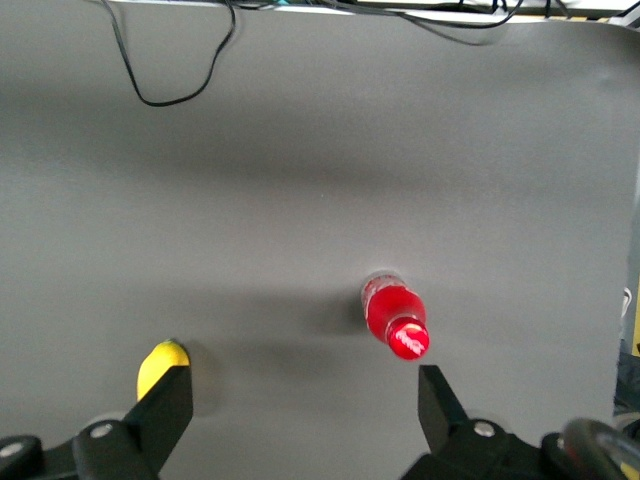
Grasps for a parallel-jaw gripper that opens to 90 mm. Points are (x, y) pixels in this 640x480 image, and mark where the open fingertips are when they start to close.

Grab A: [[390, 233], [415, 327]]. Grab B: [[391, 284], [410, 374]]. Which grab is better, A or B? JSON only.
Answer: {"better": "B", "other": "finger_hits_object"}

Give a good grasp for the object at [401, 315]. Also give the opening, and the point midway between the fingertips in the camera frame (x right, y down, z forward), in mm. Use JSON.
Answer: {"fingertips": [[369, 339], [430, 310]], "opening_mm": 48, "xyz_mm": [54, 60, 275]}

